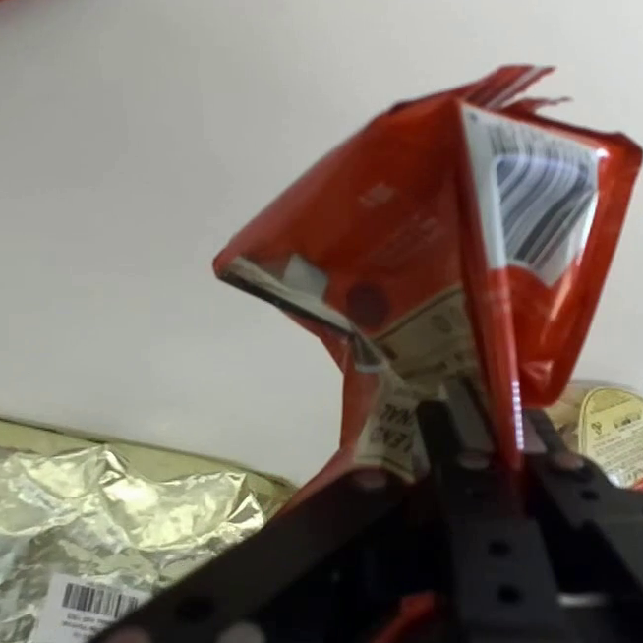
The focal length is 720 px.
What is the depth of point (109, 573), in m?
0.41
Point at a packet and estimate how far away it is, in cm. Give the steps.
Location: (438, 256)
Endpoints: (389, 109), (518, 443)
Apparent size = sqrt((518 - 389)^2 + (443 - 109)^2) = 358 px
True size: about 6.8 cm
Depth = focal length * true size / apparent size = 720 * 6.8 / 358 = 13.7 cm
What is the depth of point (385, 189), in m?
0.14
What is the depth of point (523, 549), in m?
0.10
